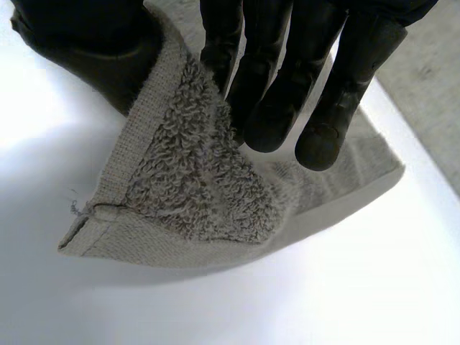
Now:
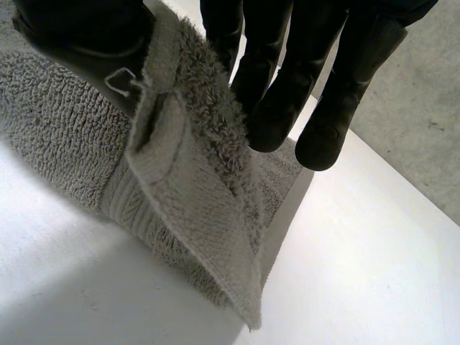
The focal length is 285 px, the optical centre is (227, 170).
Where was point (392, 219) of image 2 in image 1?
[445, 250]
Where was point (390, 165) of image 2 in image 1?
[451, 189]
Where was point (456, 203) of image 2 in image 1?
out of view
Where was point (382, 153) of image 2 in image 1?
[446, 173]
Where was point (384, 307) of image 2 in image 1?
out of view
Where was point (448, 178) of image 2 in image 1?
out of view
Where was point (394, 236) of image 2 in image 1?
[444, 270]
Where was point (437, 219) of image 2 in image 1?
out of view
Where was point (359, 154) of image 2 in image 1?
[422, 169]
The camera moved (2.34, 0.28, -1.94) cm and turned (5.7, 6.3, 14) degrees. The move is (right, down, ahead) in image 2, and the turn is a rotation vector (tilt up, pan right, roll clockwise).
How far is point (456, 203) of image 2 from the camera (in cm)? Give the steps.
In image 1: out of view, so can't triangulate
Depth by eye ≈ 54.7 cm
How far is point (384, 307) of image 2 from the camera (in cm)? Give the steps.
In image 1: out of view, so can't triangulate
Depth by eye ≈ 24.7 cm
